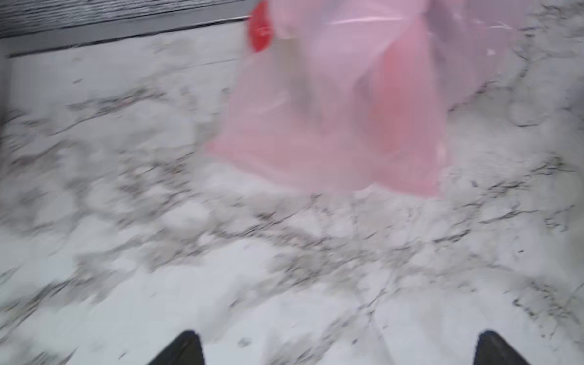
How much distance separates the camera from the point at (15, 76) (centimetres)? Return JSON. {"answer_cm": 38.5}
How far does the camera sit from the point at (511, 236) (centimetres)? Return JSON. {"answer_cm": 24.5}
Determine the distance from the point at (231, 324) to the point at (15, 76). (in centimetres) Return JSON. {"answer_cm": 33.4}
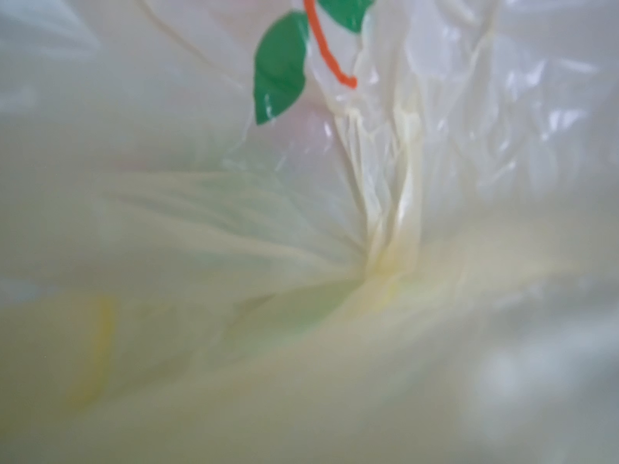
How much distance separates the camera from the point at (251, 415) (centimetres)? Return JSON. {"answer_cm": 7.3}
How far does the camera sit from the point at (407, 414) (centimetres)? Return JSON. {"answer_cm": 13.9}
Determine the distance from the point at (407, 414) to the point at (251, 415). (in centimetres) Return JSON. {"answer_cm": 10.9}
